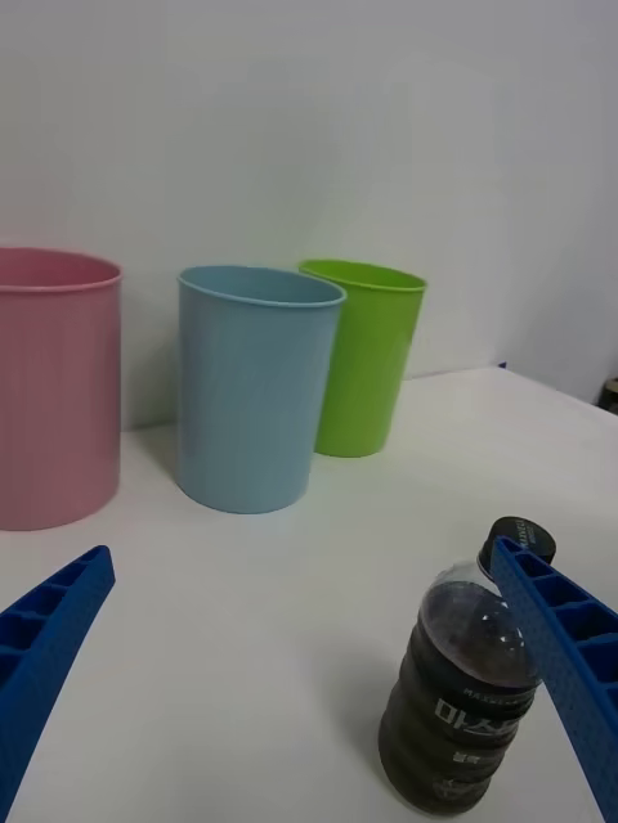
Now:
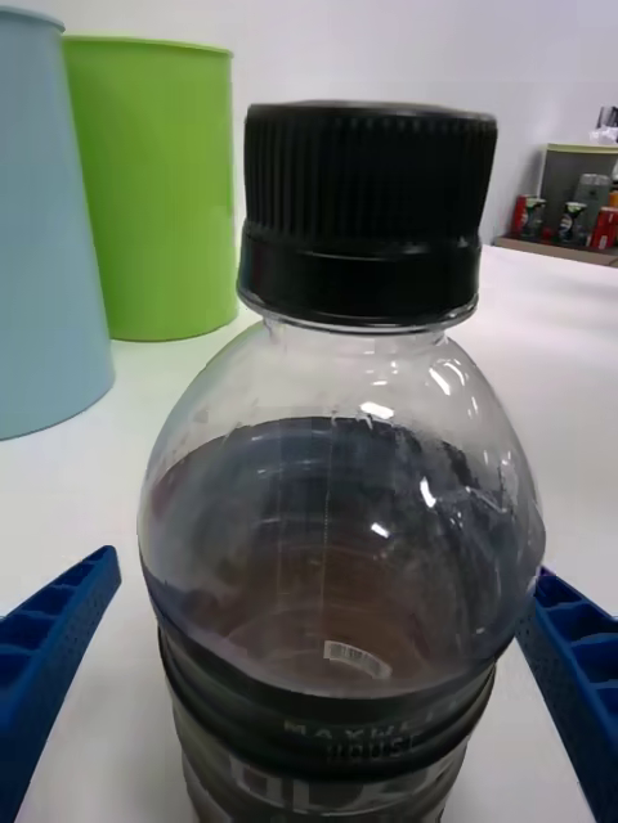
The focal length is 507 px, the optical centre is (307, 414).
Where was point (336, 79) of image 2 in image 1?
[488, 264]
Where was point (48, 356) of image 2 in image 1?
[286, 471]
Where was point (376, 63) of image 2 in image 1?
[522, 252]
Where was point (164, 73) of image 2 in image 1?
[385, 305]
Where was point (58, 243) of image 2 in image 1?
[311, 409]
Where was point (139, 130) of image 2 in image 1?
[361, 333]
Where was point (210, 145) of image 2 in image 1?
[400, 342]
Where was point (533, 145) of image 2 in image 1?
out of view
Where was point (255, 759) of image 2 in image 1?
[448, 701]
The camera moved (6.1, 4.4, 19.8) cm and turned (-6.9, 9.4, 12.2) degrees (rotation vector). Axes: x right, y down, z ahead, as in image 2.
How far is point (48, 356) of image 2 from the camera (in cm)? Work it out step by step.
Match in image 1: (286, 471)
Lens distortion: small
Without the rotation = (286, 471) rotated by (6.9, -9.4, -12.2) degrees = (209, 423)
Shift in x = 209 − 48 = 161 px
Pixels from centre = 209 − 307 = -98 px
Depth = (focal length × move right − pixels from centre × move ahead) / shift = (507 × 6.1 − (-98) × 19.8) / 161 = (3092.7 − (-1940.4)) / 161 = 5033.1 / 161 = 31.3 cm
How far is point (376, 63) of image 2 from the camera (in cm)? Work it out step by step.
Match in image 1: (522, 252)
Lens distortion: small
Without the rotation = (522, 252) rotated by (6.9, -9.4, -12.2) degrees = (394, 158)
Shift in y = 158 − 63 = 95 px
Pixels from centre = 158 − 414 = -256 px
Depth = (focal length × move down − pixels from centre × move ahead) / shift = (507 × 4.4 − (-256) × 19.8) / 95 = (2230.8 − (-5068.8)) / 95 = 7299.6 / 95 = 76.8 cm
